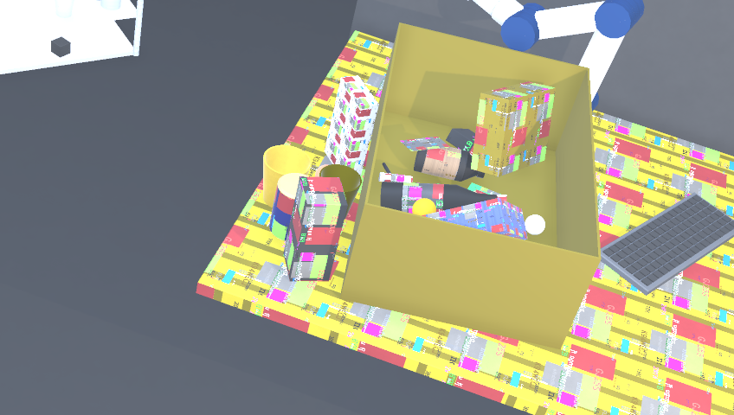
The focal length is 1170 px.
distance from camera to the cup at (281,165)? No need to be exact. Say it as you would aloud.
Seven feet

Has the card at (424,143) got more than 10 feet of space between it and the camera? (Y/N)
N

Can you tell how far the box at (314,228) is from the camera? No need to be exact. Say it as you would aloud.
Six feet

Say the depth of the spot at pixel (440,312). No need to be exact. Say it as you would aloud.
Seven feet

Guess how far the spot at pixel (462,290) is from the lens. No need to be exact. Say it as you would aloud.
Seven feet

